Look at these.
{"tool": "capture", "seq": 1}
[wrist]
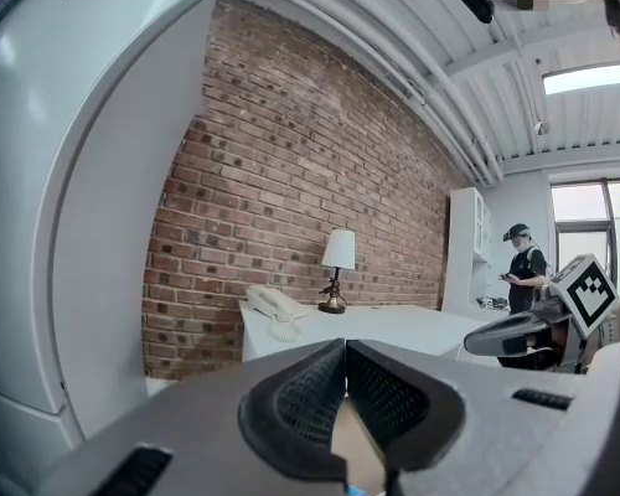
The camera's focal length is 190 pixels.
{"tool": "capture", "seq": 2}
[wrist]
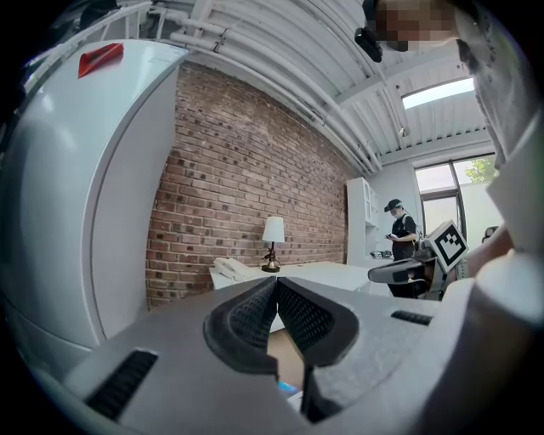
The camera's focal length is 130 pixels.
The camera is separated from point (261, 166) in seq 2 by 100.3 cm.
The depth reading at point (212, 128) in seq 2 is 78.8 cm.
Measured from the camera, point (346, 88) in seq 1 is 100.5 cm away.
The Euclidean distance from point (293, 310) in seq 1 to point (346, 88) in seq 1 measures 135.4 cm.
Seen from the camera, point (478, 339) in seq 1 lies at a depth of 15.3 cm.
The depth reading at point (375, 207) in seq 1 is 110.7 cm.
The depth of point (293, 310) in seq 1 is 61.0 cm.
